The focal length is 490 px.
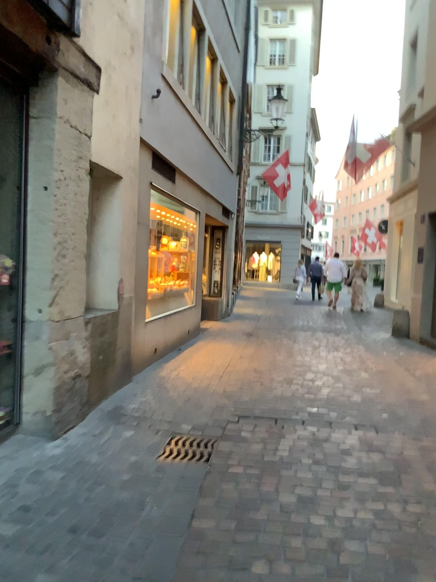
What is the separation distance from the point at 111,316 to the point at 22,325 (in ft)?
3.71

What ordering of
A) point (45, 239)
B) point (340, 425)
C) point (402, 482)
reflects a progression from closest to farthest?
point (402, 482)
point (45, 239)
point (340, 425)

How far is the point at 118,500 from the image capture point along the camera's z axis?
8.75 feet

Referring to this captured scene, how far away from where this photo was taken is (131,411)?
13.8 feet

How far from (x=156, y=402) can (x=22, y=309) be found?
1.64 m

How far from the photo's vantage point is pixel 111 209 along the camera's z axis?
4602mm

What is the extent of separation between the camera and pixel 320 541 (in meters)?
2.36

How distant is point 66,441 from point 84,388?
518 mm

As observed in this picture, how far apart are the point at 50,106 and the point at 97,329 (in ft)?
5.94

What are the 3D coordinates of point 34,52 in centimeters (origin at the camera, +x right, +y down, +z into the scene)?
(-113, -144, 301)

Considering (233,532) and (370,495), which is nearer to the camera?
(233,532)

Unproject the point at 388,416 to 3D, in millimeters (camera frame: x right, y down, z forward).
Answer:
(1578, 1210, 4480)

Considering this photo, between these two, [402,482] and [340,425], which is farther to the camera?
[340,425]

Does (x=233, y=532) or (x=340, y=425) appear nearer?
(x=233, y=532)

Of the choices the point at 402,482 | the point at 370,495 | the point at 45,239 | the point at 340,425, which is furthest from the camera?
the point at 340,425

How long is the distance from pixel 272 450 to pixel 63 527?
5.41 ft

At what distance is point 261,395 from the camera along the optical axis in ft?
16.4

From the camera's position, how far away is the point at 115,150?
14.6 feet

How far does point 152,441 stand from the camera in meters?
3.60

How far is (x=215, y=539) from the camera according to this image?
7.73 ft

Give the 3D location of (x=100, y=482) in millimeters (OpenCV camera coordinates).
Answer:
(-688, 1158, 2855)

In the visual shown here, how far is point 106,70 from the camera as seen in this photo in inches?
162

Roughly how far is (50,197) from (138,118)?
5.74 ft
